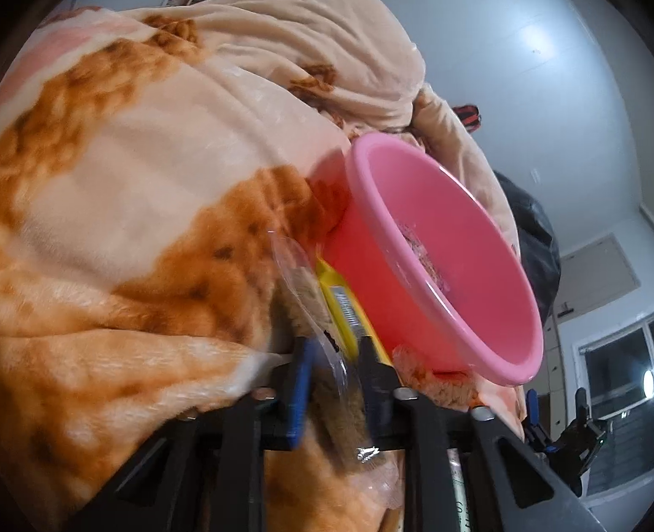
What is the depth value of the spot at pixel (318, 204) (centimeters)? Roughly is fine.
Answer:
22 centimeters
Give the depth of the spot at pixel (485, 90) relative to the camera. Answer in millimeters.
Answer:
1664 millimeters
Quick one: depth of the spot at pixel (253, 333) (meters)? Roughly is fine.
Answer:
0.12 meters
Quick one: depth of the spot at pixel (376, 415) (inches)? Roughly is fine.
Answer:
3 inches
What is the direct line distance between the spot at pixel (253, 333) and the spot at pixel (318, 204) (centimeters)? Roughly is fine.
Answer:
13 centimeters
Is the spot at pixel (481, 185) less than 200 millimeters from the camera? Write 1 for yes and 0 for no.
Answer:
0
